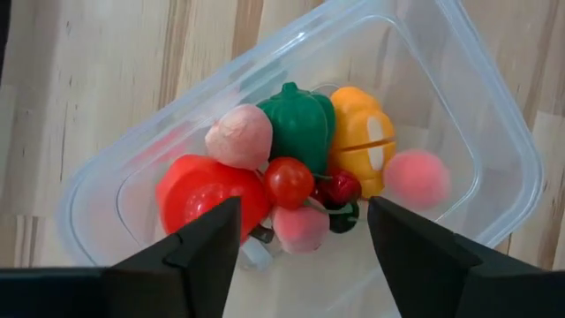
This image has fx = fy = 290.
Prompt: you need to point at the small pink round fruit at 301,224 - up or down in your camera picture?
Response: down

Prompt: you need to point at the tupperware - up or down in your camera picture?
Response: up

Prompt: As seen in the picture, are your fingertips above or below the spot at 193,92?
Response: below

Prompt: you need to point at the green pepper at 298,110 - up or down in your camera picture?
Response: up

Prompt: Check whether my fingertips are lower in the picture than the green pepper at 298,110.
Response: yes

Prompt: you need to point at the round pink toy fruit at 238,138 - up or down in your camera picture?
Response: up

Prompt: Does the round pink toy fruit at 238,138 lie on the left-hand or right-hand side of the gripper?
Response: left

